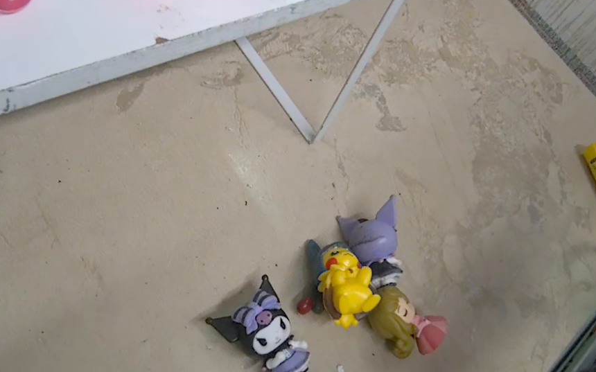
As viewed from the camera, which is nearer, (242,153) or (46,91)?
(46,91)

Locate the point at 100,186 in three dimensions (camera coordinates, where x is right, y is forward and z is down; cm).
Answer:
(-14.5, 33.7, 0.2)

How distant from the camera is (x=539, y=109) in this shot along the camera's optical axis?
1.873 feet

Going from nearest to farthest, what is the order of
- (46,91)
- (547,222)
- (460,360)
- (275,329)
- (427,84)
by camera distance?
(46,91) < (275,329) < (460,360) < (547,222) < (427,84)

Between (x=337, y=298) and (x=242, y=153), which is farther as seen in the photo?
(x=242, y=153)

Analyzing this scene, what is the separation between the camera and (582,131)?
1.902 ft

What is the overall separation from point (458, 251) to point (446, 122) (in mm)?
142

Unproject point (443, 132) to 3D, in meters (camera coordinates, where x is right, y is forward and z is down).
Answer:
(0.147, 0.493, -0.049)

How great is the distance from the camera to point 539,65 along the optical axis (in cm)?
61.7

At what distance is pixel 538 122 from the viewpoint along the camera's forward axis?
55.5cm

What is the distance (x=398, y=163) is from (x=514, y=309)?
0.527ft

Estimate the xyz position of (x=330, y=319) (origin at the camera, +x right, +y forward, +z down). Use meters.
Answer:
(0.023, 0.346, 0.095)

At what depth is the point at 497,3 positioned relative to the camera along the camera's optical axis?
2.145 feet

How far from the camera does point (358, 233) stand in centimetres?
36.4

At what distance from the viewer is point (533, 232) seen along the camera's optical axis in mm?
467

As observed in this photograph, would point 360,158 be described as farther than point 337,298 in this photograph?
Yes

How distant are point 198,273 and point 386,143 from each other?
224 mm

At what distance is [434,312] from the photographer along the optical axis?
38.1cm

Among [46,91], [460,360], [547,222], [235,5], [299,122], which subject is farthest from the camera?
[547,222]

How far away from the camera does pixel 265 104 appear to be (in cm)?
42.9

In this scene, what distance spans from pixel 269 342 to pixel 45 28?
0.201 metres

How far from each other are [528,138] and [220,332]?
1.336 feet

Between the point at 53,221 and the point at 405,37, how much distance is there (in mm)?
412
